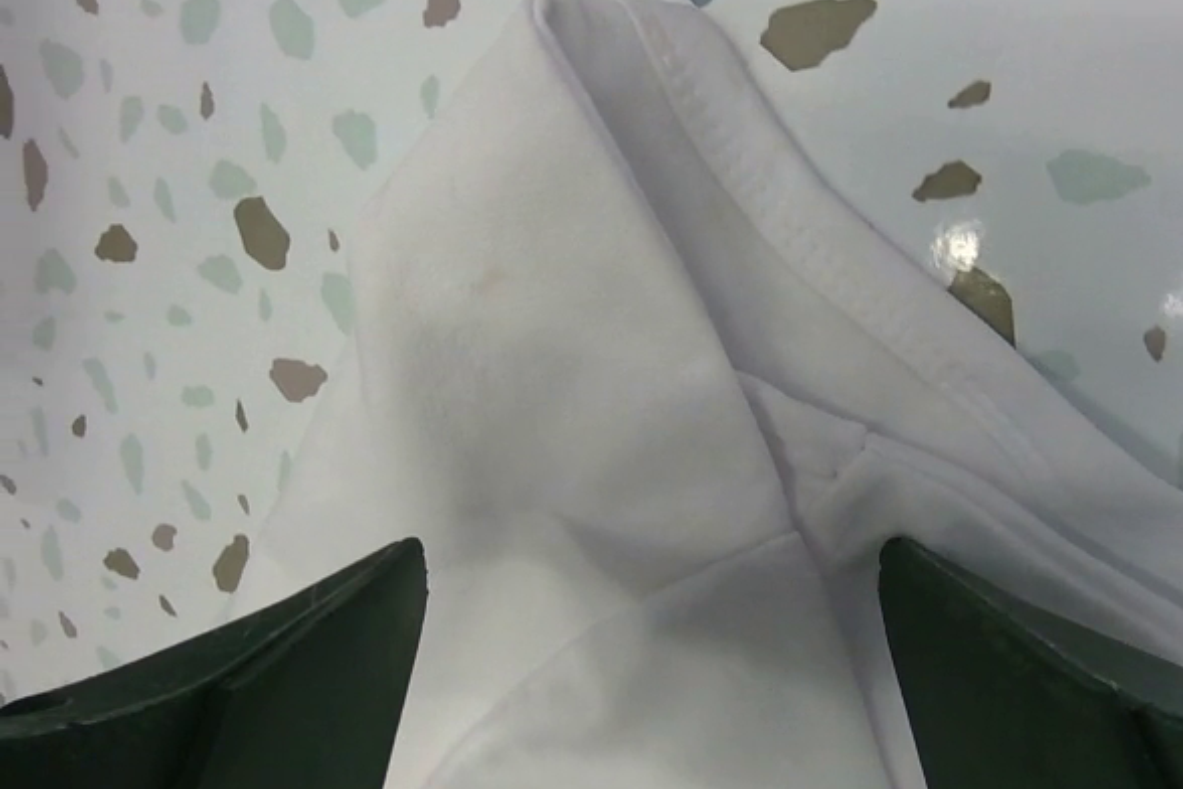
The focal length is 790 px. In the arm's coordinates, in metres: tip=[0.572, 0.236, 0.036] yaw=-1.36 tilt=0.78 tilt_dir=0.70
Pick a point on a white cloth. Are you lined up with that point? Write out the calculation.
White cloth: at (650, 391)
Going straight down, the gripper lands at: (672, 541)
Gap right in the image ≈ -0.005 m
Gap up in the image ≈ 0.030 m
Image right, in the arm's axes = (cos(yaw), sin(yaw)) = (cos(-1.36), sin(-1.36)) = (0.209, -0.978)
Image up, in the arm's axes = (-sin(yaw), cos(yaw)) = (0.978, 0.209)
Move = gap right × image right + gap up × image up = -0.005 × (0.209, -0.978) + 0.030 × (0.978, 0.209) = (0.028, 0.011) m
New position = tip + move = (0.572, 0.236) + (0.028, 0.011) = (0.600, 0.247) m
Distance to move = √(0.028² + 0.011²) = 0.030 m
Lined up (within 0.02 m)? 0.030 ≥ 0.02, so no
